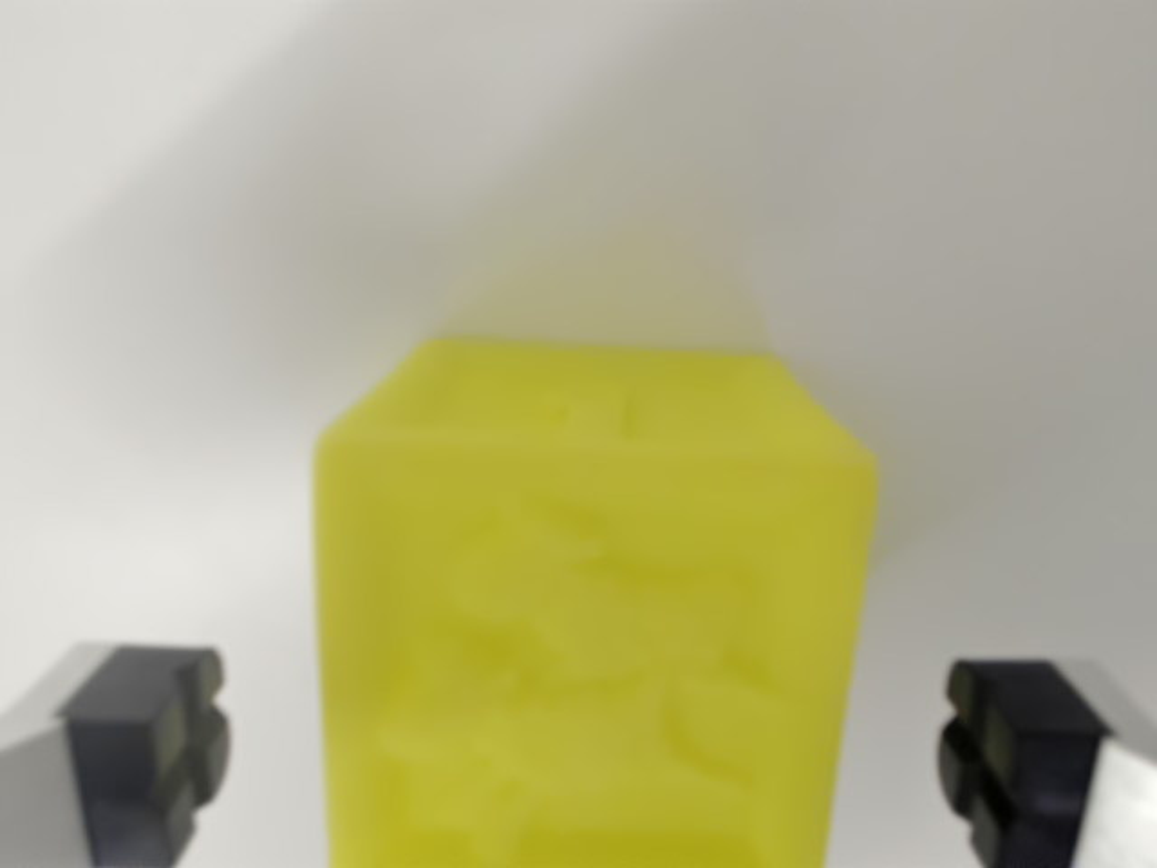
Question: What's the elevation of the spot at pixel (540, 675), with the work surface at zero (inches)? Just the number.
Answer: 2.0

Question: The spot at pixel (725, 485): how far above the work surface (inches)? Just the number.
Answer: 2.0

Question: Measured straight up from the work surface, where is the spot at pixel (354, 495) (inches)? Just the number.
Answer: 2.0

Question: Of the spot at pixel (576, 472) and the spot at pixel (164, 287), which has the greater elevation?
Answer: spot at pixel (576, 472)

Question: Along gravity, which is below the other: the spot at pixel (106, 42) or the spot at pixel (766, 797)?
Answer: spot at pixel (106, 42)

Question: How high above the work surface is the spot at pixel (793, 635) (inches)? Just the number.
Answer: 2.0

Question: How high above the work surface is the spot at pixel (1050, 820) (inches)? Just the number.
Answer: 2.4

